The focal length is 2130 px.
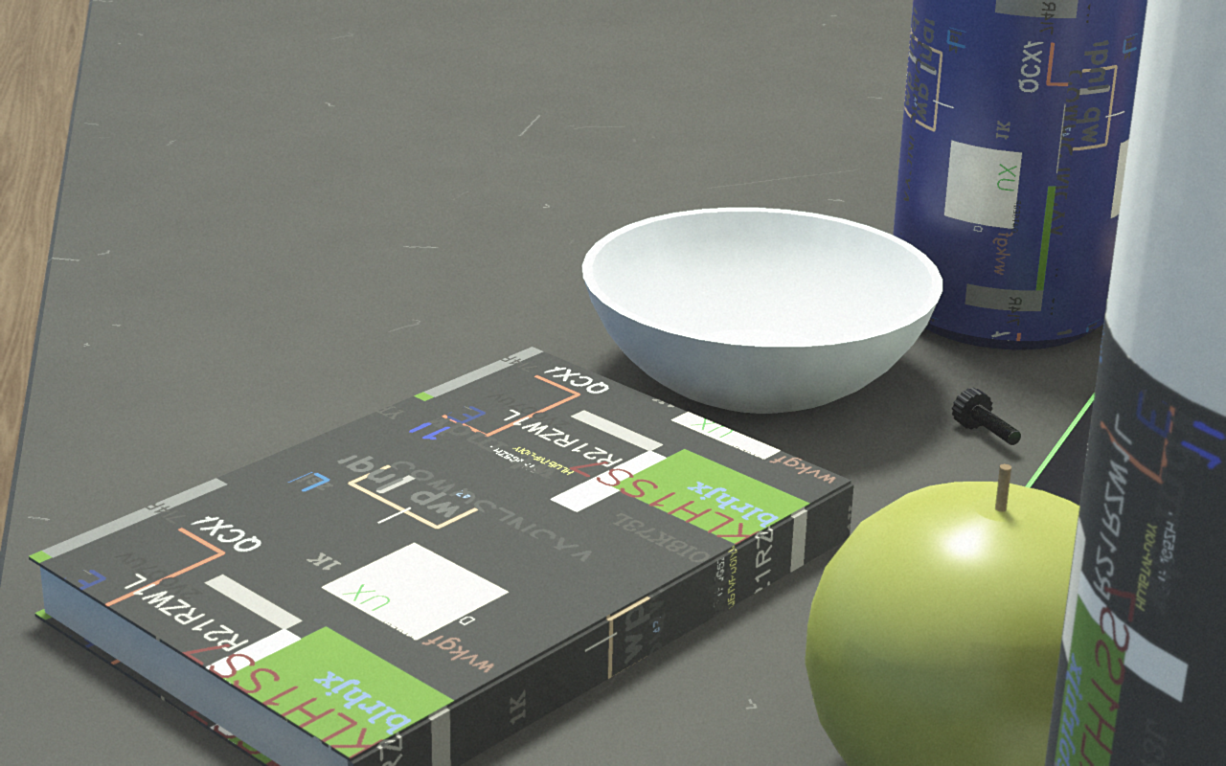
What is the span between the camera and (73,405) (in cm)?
65.1

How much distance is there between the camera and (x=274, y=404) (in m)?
0.655

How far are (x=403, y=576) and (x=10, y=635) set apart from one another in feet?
0.329

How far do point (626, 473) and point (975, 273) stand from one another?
6.60 inches

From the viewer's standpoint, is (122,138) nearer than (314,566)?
No

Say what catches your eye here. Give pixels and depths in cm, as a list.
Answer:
- bolt (980, 414): 64.4 cm

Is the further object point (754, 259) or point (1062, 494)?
point (754, 259)

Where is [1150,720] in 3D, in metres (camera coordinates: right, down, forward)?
(0.085, 0.053, 0.338)

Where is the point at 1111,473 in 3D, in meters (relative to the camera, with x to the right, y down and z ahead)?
(0.079, 0.014, 0.337)

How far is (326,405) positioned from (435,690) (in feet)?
0.616

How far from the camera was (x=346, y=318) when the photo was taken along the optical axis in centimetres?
71.5

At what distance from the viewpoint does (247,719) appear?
1.607ft

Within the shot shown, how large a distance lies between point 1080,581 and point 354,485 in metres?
0.263

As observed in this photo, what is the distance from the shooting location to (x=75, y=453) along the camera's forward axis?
62.3 centimetres

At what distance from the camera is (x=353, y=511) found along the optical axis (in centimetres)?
55.9

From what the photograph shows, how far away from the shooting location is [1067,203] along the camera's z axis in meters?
0.677

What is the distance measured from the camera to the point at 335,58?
3.208 feet

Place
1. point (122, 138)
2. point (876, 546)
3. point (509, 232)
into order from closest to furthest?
point (876, 546) → point (509, 232) → point (122, 138)
